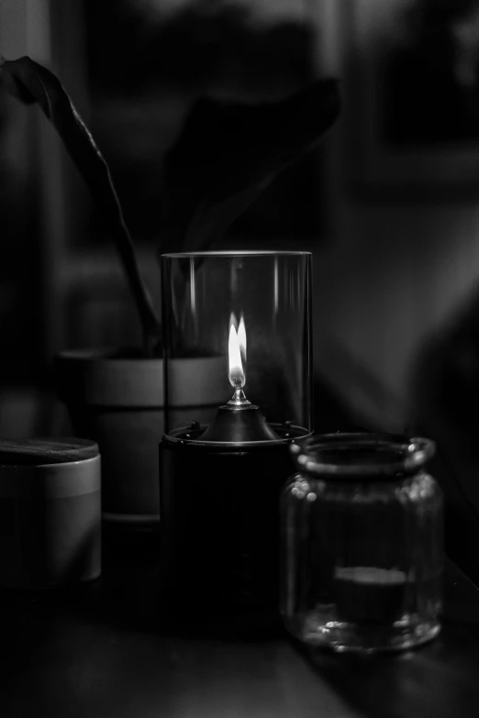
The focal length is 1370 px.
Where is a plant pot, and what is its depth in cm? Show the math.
Pixel: (118, 426)
Edges: (98, 349), (144, 527)
Apparent size = sqrt((144 - 98)**2 + (527 - 349)**2) = 184 px
Real size ~ 12.4 cm
Depth = focal length * real size / apparent size = 1370 * 12.4 / 184 = 92.3 cm
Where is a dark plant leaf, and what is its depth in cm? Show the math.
Pixel: (237, 159)
Edges: (160, 247), (334, 80)
Apparent size = sqrt((334 - 160)**2 + (247 - 80)**2) = 241 px
Real size ~ 17.1 cm
Depth = focal length * real size / apparent size = 1370 * 17.1 / 241 = 97.2 cm
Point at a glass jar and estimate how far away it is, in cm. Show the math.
Pixel: (362, 544)
Edges: (362, 434), (362, 650)
Apparent size = 650 - 434 = 216 px
Real size ~ 11.9 cm
Depth = focal length * real size / apparent size = 1370 * 11.9 / 216 = 75.5 cm
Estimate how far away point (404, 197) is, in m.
1.015
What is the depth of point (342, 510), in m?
0.750
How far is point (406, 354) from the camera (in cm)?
102.4
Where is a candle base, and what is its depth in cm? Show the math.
Pixel: (222, 520)
Edges: (213, 612), (229, 443)
Apparent size = sqrt((229 - 213)**2 + (612 - 443)**2) = 170 px
Real size ~ 9.8 cm
Depth = focal length * real size / apparent size = 1370 * 9.8 / 170 = 79.0 cm
